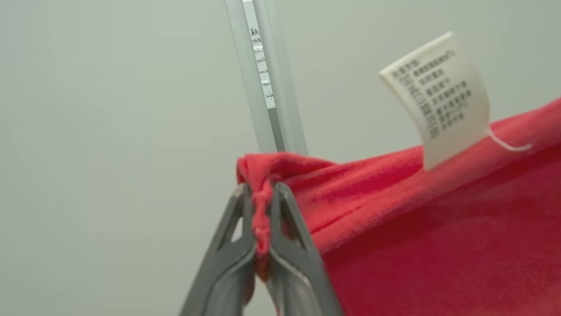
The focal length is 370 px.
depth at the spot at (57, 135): 52.2cm.
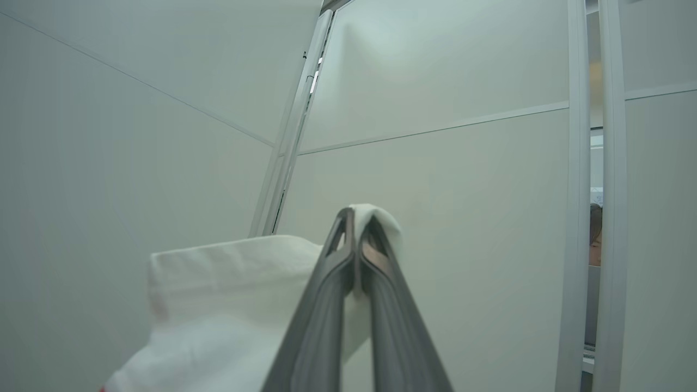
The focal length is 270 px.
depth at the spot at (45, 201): 44.4cm.
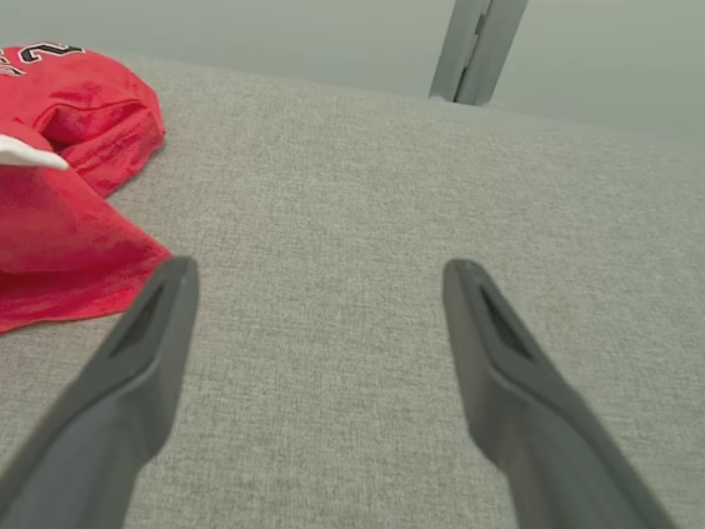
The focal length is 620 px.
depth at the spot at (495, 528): 19.5cm.
